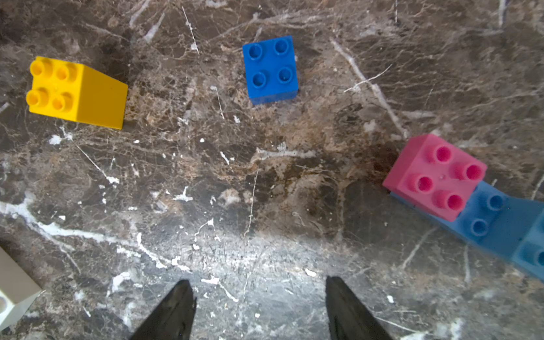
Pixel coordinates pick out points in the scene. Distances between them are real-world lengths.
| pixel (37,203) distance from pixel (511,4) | 37 centimetres |
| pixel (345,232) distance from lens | 16 centimetres |
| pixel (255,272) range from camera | 16 centimetres |
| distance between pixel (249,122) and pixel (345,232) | 10 centimetres |
